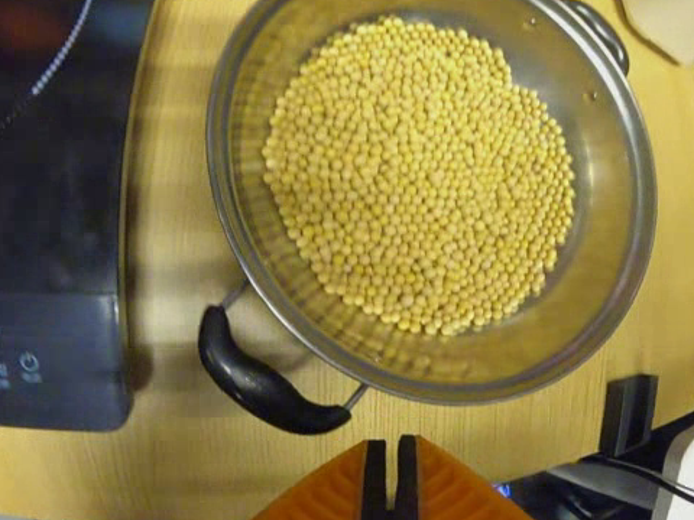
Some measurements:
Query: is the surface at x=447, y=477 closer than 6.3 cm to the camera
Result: No.
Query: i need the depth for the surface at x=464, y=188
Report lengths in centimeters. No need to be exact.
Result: Estimated at 24 cm.
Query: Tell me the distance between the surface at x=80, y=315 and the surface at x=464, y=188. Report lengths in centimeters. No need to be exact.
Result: Just about 20 cm.
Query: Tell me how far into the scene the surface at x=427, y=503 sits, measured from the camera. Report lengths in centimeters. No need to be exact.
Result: It's roughly 10 cm from the lens.
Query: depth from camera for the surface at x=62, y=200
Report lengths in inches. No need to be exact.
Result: Roughly 7 in.
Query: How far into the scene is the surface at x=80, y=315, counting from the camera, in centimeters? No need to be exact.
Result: The camera is 17 cm from the surface at x=80, y=315.
